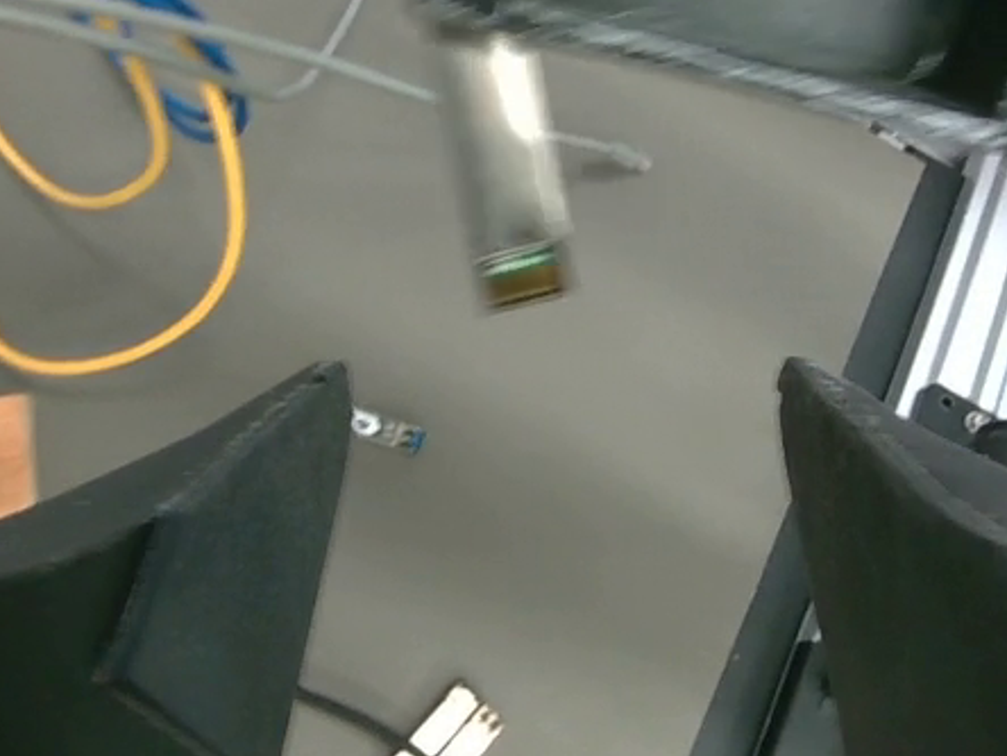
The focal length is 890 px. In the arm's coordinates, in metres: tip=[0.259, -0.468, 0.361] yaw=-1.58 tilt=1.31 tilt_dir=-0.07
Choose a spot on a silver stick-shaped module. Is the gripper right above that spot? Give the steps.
Silver stick-shaped module: pixel (495, 105)
Going straight down, the gripper lands at: (424, 578)
Error right in the image ≈ -0.017 m (measured in the arm's xy plane; from this camera angle, the point appears right of the landing spot)
Error up in the image ≈ 0.026 m
Image right, in the arm's axes = (cos(yaw), sin(yaw)) = (cos(-1.58), sin(-1.58)) = (-0.009, -1.000)
Image up, in the arm's axes = (-sin(yaw), cos(yaw)) = (1.000, -0.009)
Move = error right × image right + error up × image up = -0.017 × (-0.009, -1.000) + 0.026 × (1.000, -0.009) = (0.026, 0.017) m
Goal = tip + move = (0.259, -0.468) + (0.026, 0.017) = (0.285, -0.451) m
Distance to move = √(0.026² + 0.017²) = 0.031 m
Lined up (within 0.02 m)? 0.031 ≥ 0.02, so no
